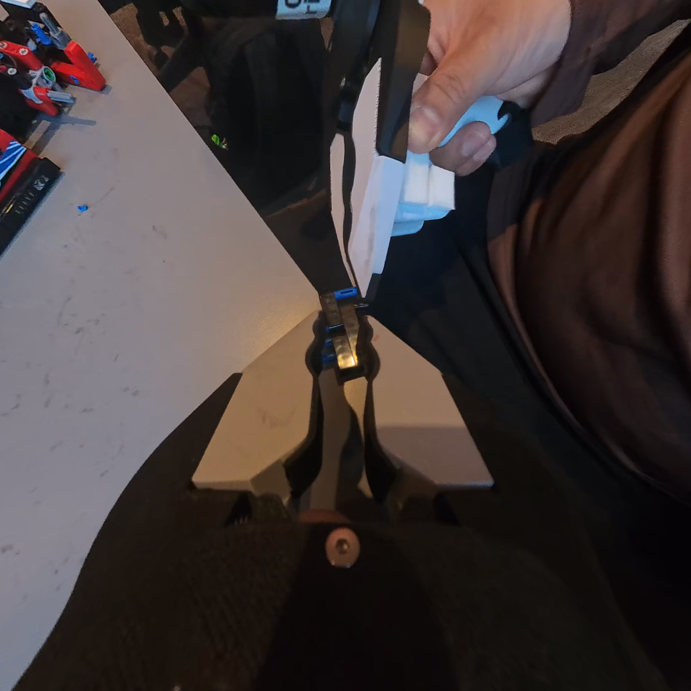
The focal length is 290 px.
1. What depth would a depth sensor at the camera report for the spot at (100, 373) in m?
0.155
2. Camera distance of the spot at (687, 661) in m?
0.185
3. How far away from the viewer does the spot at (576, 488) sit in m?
0.212
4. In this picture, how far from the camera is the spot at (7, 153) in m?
0.170
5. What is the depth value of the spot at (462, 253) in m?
0.256
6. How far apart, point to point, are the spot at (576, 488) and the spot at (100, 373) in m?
0.319
